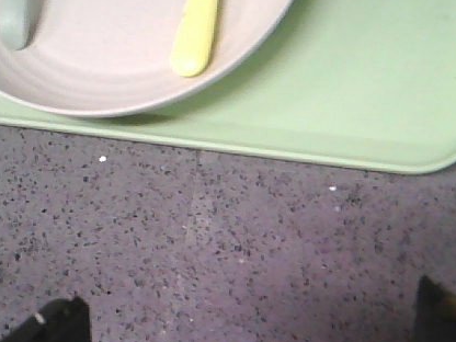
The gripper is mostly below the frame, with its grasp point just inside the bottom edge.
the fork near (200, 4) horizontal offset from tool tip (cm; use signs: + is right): -3
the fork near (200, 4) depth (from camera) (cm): 31
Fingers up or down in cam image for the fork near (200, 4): up
